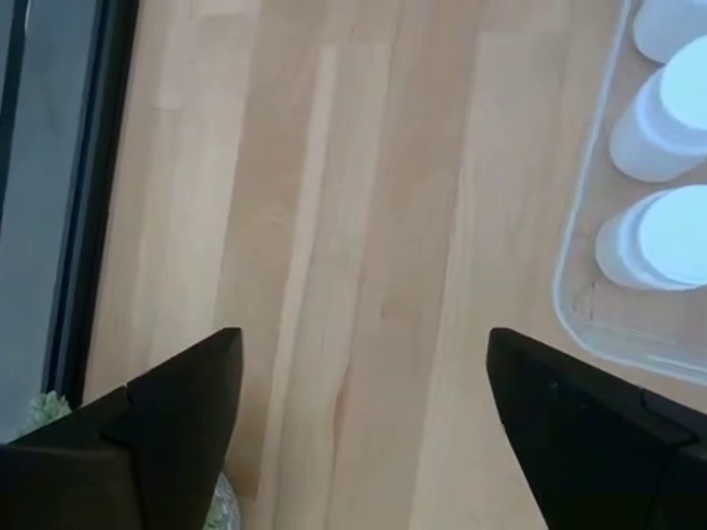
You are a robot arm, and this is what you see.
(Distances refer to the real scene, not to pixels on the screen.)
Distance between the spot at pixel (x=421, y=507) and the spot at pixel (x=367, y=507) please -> 0.031 metres.
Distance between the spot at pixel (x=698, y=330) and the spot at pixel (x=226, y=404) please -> 0.239 metres.
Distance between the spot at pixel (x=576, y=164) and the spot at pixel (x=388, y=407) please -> 0.164 metres.
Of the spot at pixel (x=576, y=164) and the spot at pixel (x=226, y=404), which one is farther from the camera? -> The spot at pixel (x=576, y=164).
